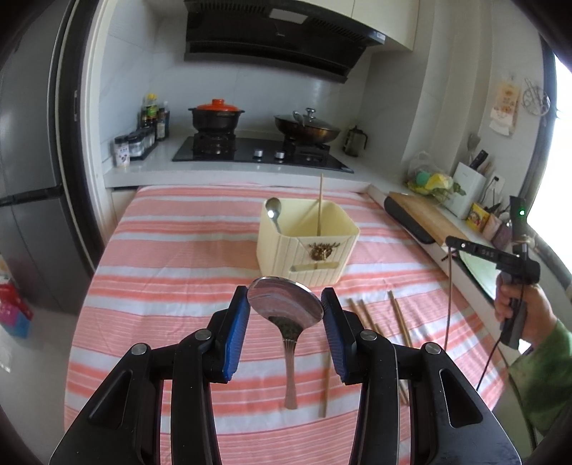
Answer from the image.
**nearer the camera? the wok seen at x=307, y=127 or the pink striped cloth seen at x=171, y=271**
The pink striped cloth

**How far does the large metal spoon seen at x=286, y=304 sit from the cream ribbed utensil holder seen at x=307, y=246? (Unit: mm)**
~228 mm

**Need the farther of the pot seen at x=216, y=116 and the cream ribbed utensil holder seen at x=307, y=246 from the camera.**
The pot

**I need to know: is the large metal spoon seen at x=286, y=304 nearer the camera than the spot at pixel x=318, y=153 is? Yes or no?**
Yes

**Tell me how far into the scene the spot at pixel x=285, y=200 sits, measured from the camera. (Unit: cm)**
~43.3 cm

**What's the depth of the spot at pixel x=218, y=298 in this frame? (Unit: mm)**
~358 mm

